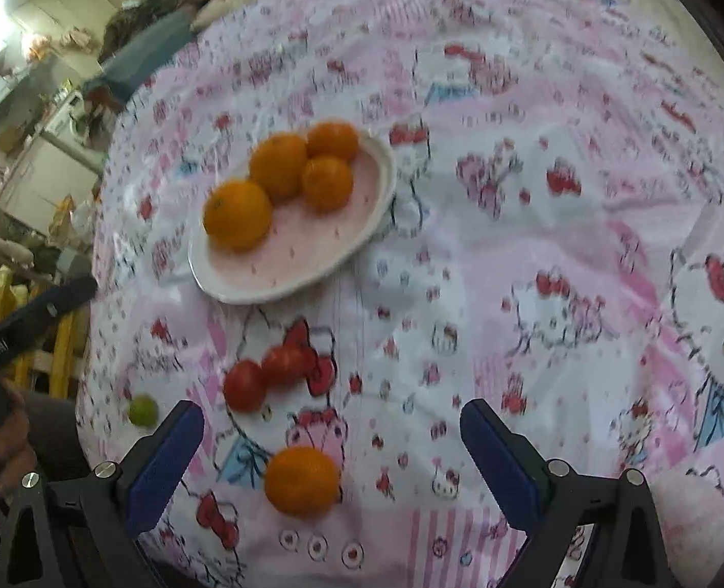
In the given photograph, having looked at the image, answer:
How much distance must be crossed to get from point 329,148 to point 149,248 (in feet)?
0.788

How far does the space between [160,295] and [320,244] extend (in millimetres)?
183

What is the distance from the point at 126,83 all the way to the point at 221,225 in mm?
488

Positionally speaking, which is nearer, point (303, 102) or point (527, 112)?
point (527, 112)

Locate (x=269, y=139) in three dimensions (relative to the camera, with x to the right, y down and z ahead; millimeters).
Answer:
(-81, -142, 253)

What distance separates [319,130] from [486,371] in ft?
0.744

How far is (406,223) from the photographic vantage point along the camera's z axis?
223 mm

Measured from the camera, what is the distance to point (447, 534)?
128mm

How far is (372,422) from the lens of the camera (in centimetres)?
17.5

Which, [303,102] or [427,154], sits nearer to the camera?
[427,154]

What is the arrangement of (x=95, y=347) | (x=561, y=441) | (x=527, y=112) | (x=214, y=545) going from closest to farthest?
(x=561, y=441)
(x=214, y=545)
(x=527, y=112)
(x=95, y=347)

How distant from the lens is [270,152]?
247 mm

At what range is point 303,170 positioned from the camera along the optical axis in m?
0.257

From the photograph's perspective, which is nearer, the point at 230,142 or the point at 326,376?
the point at 326,376

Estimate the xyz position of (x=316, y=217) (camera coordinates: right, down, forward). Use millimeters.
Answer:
(-38, -66, 262)

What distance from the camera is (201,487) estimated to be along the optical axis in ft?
0.597

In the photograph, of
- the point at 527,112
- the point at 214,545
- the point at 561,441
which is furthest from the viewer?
the point at 527,112

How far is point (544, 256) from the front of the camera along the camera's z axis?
18.6 centimetres

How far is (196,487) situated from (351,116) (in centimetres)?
37.5

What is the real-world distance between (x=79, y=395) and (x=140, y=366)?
15.0cm

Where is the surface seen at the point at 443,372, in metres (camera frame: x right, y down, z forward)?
(0.048, 0.044, 0.174)

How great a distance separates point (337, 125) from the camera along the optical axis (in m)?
0.241

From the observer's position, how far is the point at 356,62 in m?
0.324
